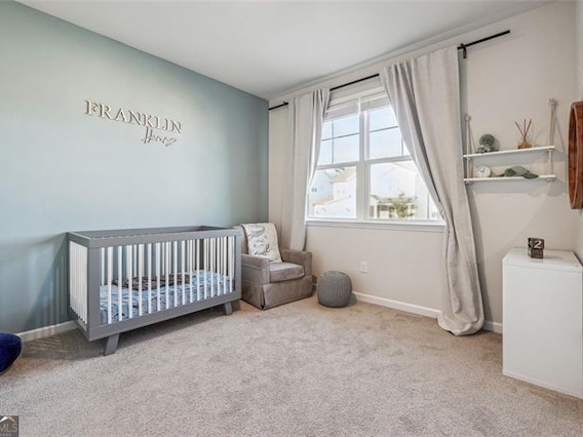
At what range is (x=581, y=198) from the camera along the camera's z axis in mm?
1777

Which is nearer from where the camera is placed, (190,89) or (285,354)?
(285,354)

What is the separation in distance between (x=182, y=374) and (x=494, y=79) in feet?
10.4

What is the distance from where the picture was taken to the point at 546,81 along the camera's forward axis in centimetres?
227

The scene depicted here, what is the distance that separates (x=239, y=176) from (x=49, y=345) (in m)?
2.50

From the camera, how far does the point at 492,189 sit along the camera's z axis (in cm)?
251

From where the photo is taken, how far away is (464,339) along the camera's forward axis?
93.8 inches

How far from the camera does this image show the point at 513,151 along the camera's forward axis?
2344 millimetres

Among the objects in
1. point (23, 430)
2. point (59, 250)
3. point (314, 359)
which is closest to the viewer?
point (23, 430)

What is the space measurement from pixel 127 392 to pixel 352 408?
1206 mm

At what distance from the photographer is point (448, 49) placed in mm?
2615

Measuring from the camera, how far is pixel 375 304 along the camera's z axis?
10.5 ft

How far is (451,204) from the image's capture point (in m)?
2.63

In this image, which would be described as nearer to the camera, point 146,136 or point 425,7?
point 425,7

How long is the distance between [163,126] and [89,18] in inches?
39.3

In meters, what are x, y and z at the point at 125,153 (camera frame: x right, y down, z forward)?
(-1.56, -0.61, 2.78)

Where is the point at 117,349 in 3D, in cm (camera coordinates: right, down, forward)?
(-125, 94, 212)

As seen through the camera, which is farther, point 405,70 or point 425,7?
point 405,70

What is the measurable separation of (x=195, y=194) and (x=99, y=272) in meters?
1.54

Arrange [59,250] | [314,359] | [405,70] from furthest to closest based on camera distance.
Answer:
1. [405,70]
2. [59,250]
3. [314,359]

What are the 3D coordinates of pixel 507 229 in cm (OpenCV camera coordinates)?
(172, 9, 245)

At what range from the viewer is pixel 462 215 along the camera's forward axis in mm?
2567

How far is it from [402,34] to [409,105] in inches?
23.3
